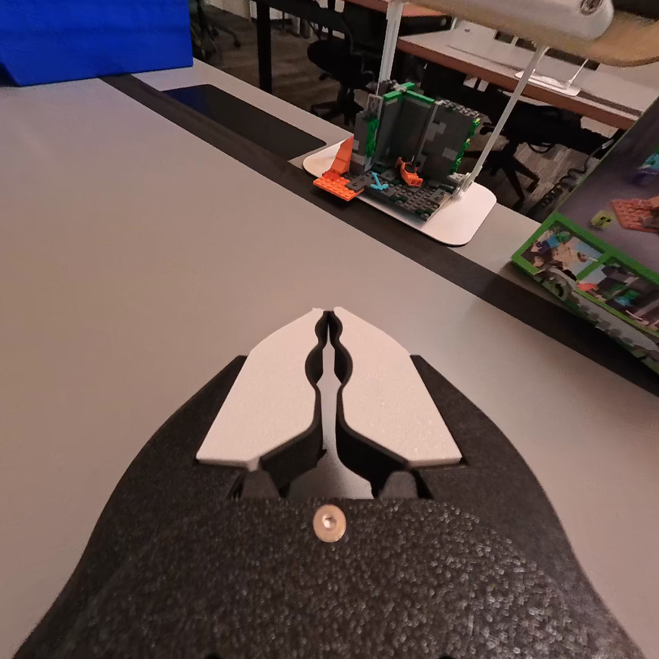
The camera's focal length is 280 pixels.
[request] Depth to pixel column 582, row 2, please. Give it in m. Tell me briefly.
[reply] Around 0.181m.
[request] Guess how far pixel column 502, row 151 is from the lens. Give it in m. Tell me briefly.
[reply] Close to 1.779m.
[request] Quick one: depth of pixel column 171, row 482? Give it in m. Answer in a sentence.
[reply] I'd say 0.060m.
[request] Judge whether pixel column 42, row 268 lies more than 0.12m away from the camera. Yes or no?
[reply] yes
